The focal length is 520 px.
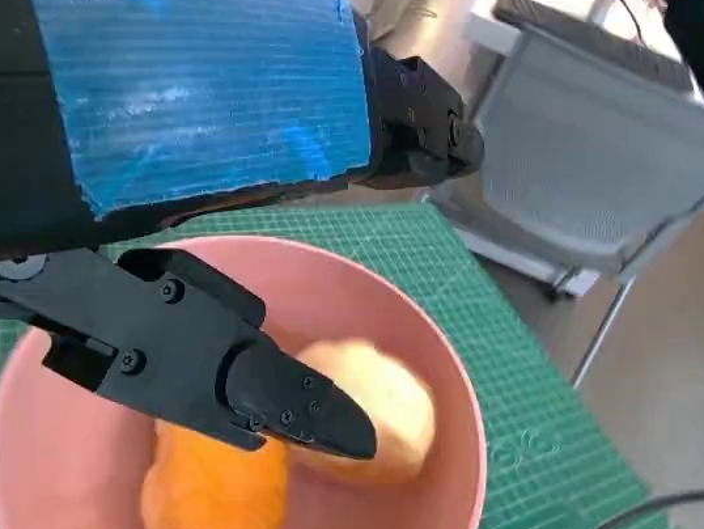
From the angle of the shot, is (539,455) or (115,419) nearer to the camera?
(115,419)

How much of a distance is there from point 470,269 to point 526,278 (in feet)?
4.218

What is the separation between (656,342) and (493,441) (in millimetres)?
1510

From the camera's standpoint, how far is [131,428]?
0.255 meters

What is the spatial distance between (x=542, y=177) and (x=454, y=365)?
85.9 cm

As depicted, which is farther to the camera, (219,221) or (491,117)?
(491,117)

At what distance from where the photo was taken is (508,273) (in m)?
1.665

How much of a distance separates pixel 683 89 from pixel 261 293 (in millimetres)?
900

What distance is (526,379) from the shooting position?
0.388 m

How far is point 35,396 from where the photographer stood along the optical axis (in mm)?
206

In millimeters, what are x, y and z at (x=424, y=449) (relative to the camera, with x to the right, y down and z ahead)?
(33, 85, 234)

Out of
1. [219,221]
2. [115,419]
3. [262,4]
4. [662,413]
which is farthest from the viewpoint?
[662,413]

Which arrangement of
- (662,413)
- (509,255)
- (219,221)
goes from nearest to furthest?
1. (219,221)
2. (662,413)
3. (509,255)

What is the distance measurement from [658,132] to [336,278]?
83.9 cm

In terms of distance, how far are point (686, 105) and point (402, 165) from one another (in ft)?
3.065

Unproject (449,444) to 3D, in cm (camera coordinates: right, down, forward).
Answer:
(4.5, 8.3, 23.7)

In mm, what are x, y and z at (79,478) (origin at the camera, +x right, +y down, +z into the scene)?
(-113, 89, 218)

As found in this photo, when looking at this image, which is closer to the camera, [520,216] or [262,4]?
[262,4]

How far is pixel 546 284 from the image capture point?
1.671 meters

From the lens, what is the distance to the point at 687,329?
5.469 feet

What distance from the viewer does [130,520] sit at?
22.4cm

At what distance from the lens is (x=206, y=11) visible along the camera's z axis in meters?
0.061

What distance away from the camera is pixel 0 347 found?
11.94 inches
